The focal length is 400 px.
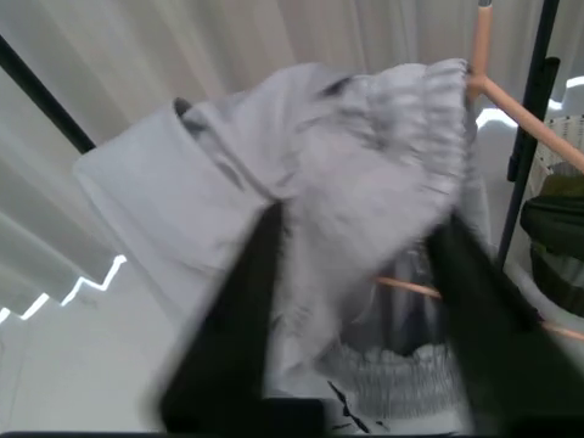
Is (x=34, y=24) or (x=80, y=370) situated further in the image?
(x=80, y=370)

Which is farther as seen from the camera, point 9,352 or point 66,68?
point 9,352

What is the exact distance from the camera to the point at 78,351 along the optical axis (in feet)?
4.76

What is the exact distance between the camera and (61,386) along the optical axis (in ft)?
4.55

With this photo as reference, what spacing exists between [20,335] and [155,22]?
1.28 metres

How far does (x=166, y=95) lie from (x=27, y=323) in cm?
108.3

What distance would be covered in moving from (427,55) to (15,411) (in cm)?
181.8

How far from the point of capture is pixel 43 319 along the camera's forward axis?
5.174 ft

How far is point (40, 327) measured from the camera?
1.56 m

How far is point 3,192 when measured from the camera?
1.24 m

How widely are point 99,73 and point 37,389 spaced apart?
1.08m

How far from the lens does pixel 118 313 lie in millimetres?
1503

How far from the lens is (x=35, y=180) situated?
1.26 m

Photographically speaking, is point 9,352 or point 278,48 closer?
point 278,48

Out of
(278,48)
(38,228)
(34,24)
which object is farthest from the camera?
(38,228)

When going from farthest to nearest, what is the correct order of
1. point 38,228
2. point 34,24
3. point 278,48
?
point 38,228 → point 278,48 → point 34,24

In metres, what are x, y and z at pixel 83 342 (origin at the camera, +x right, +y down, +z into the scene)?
(-0.746, 0.445, 1.467)

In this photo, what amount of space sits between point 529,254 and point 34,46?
4.803ft

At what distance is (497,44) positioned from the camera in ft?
4.37

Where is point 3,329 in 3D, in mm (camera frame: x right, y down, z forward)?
(-1116, 428, 1601)

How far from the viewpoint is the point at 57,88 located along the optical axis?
1.08 meters

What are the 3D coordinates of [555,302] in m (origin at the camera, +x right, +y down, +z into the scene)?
(0.772, 0.245, 1.098)

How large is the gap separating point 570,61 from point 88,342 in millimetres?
2122
